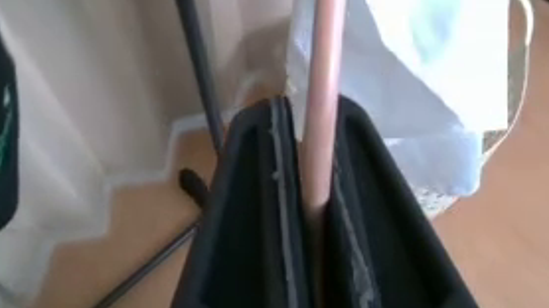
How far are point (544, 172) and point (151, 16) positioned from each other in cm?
90.2

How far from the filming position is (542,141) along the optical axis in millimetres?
1483

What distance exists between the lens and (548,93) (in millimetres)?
1557

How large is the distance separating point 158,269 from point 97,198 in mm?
196

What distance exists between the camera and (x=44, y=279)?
4.400ft

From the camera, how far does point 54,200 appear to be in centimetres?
121.6

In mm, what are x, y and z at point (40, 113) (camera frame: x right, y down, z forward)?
(-394, -69, 1074)

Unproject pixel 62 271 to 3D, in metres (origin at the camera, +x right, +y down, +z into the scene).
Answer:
(-0.449, 0.247, 1.351)

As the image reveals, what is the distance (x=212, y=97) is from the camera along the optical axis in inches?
35.13

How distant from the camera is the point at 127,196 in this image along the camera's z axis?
1.444 m

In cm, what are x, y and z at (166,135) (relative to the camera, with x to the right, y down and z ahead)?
(-23.1, -4.1, 137.6)

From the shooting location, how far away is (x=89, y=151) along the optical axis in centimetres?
129.3

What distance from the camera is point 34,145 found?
1.065 metres

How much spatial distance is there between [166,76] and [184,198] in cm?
28.3

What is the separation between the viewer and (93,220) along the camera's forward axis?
134.2 centimetres
